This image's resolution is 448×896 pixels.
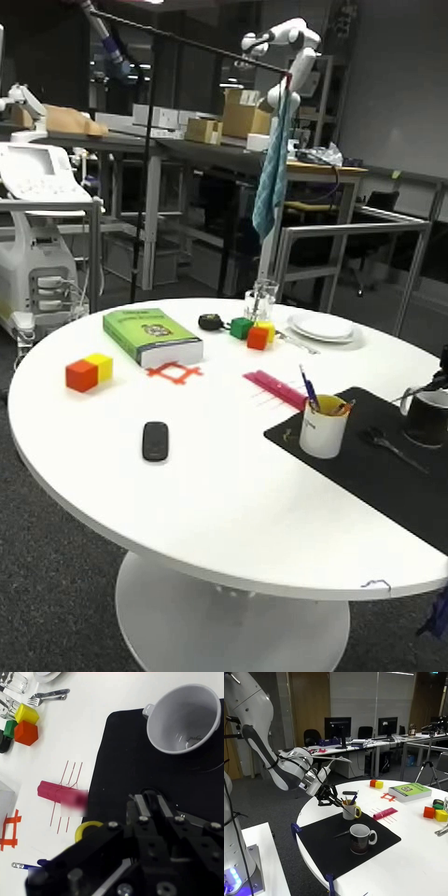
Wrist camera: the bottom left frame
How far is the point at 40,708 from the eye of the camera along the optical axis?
711 mm

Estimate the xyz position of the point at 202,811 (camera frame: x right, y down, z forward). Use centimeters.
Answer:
(13.3, 4.0, 33.3)

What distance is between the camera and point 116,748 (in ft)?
1.517

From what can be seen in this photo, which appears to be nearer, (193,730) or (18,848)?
(193,730)

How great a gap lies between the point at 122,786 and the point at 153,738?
153mm

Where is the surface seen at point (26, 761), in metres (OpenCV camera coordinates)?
(-0.260, -0.069, 0.691)

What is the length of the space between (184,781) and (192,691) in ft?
0.450

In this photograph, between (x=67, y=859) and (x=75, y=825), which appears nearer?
(x=67, y=859)

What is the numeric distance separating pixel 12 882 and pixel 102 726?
1.537ft

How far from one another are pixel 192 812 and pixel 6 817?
0.572 m

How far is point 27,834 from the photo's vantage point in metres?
0.601

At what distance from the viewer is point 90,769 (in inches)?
19.73

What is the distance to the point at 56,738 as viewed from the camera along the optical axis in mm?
614

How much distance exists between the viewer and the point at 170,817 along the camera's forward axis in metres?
0.137

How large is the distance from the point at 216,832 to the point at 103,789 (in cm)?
34.9

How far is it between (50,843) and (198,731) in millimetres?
401

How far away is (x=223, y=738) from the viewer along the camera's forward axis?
0.895 feet

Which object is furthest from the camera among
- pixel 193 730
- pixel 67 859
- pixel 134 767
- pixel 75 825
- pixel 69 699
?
pixel 69 699

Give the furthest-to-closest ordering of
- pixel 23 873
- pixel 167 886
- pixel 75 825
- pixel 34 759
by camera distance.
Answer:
pixel 34 759
pixel 23 873
pixel 75 825
pixel 167 886

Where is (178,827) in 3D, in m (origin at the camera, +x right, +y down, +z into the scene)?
(0.037, 0.024, 0.125)

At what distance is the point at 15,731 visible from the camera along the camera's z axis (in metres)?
0.672

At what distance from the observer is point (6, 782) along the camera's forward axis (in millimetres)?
744

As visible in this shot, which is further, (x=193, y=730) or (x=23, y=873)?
(x=23, y=873)
